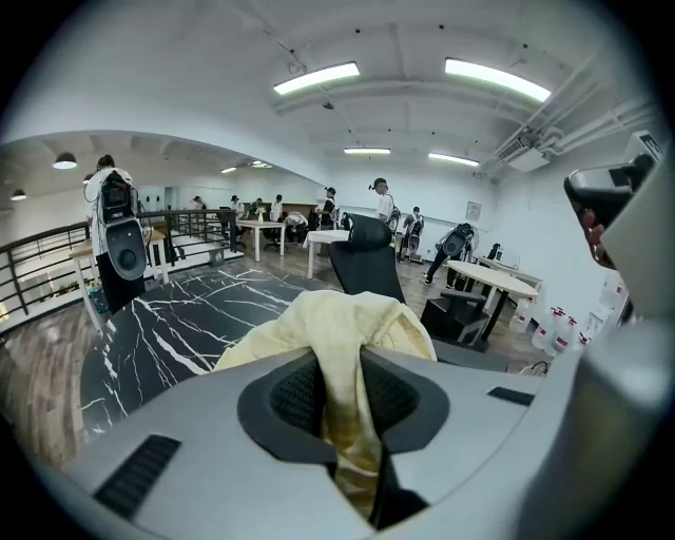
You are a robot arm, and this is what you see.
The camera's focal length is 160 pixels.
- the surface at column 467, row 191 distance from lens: 4.387 meters
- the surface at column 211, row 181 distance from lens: 4.904 meters
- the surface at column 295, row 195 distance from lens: 6.067 meters
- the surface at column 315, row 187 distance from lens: 5.946 meters
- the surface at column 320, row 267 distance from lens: 3.641 meters
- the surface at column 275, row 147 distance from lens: 3.389 meters
